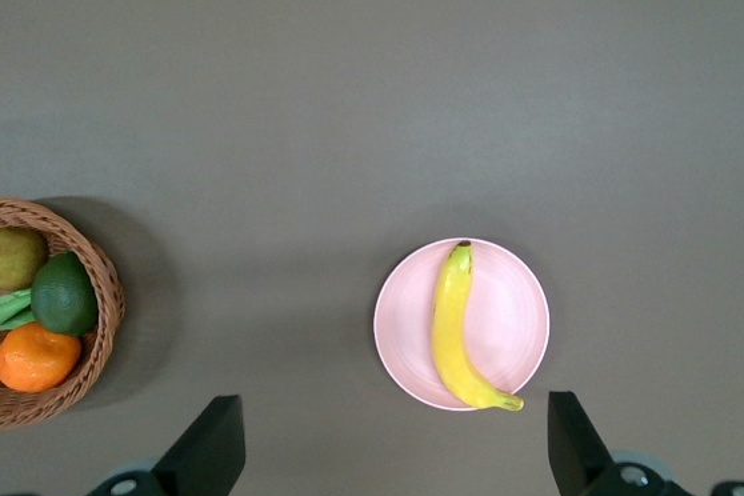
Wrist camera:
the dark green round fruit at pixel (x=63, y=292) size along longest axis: 8.2 cm
